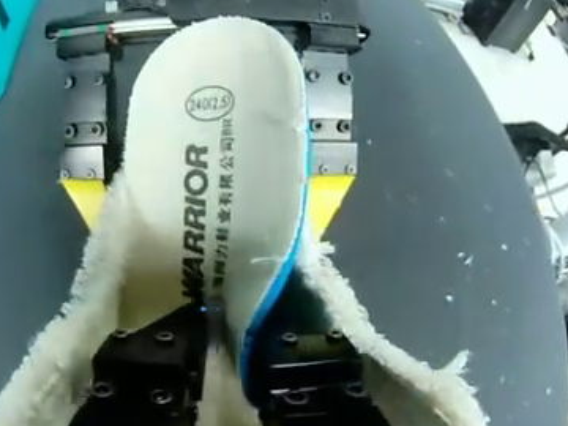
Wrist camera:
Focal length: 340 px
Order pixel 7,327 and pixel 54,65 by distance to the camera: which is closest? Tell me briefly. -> Pretty sure it's pixel 7,327.
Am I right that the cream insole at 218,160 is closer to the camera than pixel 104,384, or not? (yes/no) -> No.
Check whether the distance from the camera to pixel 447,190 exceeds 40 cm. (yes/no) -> No.
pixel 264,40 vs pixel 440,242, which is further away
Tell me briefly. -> Pixel 440,242 sits farther back.
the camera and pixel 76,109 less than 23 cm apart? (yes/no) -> Yes.
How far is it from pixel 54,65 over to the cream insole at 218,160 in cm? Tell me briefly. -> The distance is about 17 cm.
